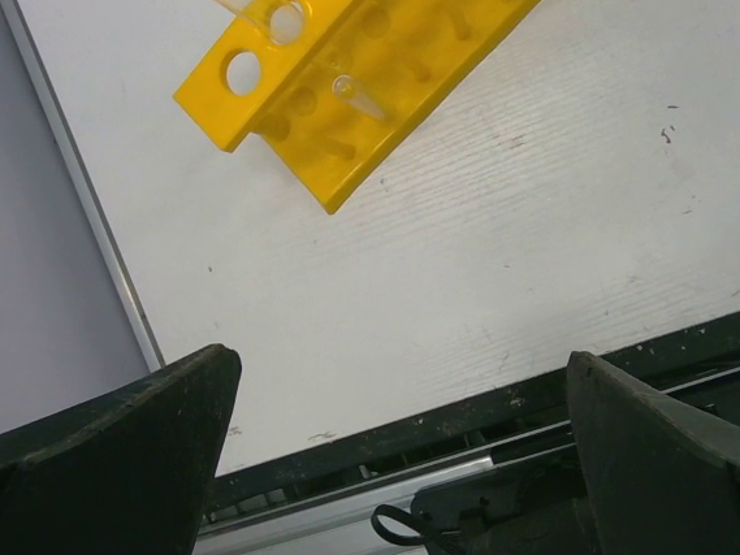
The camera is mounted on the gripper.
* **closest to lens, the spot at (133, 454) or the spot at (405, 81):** The spot at (133, 454).
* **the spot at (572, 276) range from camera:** 0.33 metres.
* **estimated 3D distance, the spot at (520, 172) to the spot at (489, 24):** 0.09 metres.
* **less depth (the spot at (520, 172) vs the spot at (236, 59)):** The spot at (236, 59).
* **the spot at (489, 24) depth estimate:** 0.32 metres.
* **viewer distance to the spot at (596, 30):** 0.31 metres.
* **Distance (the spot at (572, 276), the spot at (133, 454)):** 0.28 metres.
